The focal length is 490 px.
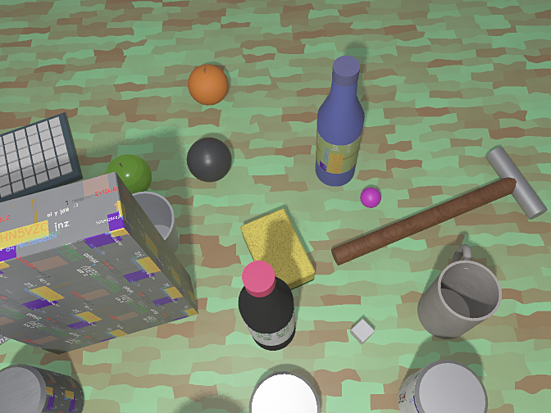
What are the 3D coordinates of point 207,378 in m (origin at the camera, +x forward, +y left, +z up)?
(0.633, 0.087, -0.221)

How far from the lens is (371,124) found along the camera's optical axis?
0.783 metres

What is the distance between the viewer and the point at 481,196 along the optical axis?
2.270 ft

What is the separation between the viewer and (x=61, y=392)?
1.863 feet

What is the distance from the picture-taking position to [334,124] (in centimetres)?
60.6

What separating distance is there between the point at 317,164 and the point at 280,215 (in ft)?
0.318

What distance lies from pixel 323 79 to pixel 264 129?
13.6 centimetres

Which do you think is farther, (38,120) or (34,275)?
(38,120)

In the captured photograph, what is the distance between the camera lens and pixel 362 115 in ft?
2.022

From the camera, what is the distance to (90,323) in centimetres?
57.8

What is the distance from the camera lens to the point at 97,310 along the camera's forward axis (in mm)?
548

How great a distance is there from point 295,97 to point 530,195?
1.256 feet

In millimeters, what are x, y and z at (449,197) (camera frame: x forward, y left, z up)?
(721, -255, 13)

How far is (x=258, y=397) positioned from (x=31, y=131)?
21.71 inches

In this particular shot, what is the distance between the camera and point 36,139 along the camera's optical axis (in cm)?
78.5

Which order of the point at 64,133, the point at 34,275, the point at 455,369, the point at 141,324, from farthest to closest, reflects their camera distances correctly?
the point at 64,133
the point at 141,324
the point at 455,369
the point at 34,275

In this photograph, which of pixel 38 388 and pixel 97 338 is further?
pixel 97 338
